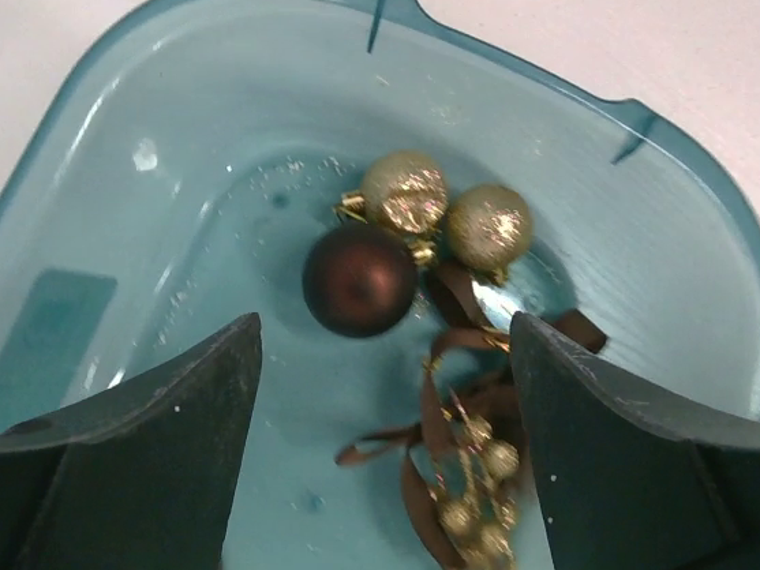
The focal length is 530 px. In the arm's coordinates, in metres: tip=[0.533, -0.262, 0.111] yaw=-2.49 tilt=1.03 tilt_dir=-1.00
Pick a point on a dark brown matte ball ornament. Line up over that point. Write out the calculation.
Dark brown matte ball ornament: pixel (362, 270)
Spot straight below the gripper: (366, 329)
Gap right in the picture ≈ -0.002 m
Gap up in the picture ≈ 0.022 m
Picture right, in the arm's axes = (cos(yaw), sin(yaw)) = (cos(-2.49), sin(-2.49)) = (-0.795, -0.606)
Picture up, in the arm's axes = (-sin(yaw), cos(yaw)) = (0.606, -0.795)
Move = gap right · picture right + gap up · picture up = -0.002 · (-0.795, -0.606) + 0.022 · (0.606, -0.795) = (0.015, -0.016) m
New position = tip + move = (0.533, -0.262) + (0.015, -0.016) = (0.548, -0.278) m
Distance to move = √(0.015² + (-0.016)²) = 0.022 m
Lined up before the move (within 0.02 m)? 0.022 ≥ 0.02, so no
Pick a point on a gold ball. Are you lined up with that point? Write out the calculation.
Gold ball: pixel (489, 227)
Spot straight below the gripper: (366, 329)
Gap right in the picture ≈ 0.051 m
Gap up in the picture ≈ 0.043 m
Picture right, in the arm's axes = (cos(yaw), sin(yaw)) = (cos(-2.49), sin(-2.49)) = (-0.795, -0.606)
Picture up, in the arm's axes = (-sin(yaw), cos(yaw)) = (0.606, -0.795)
Move = gap right · picture right + gap up · picture up = 0.051 · (-0.795, -0.606) + 0.043 · (0.606, -0.795) = (-0.014, -0.065) m
New position = tip + move = (0.533, -0.262) + (-0.014, -0.065) = (0.519, -0.327) m
Distance to move = √((-0.014)² + (-0.065)²) = 0.066 m
Lined up (within 0.02 m)? 0.066 ≥ 0.02, so no
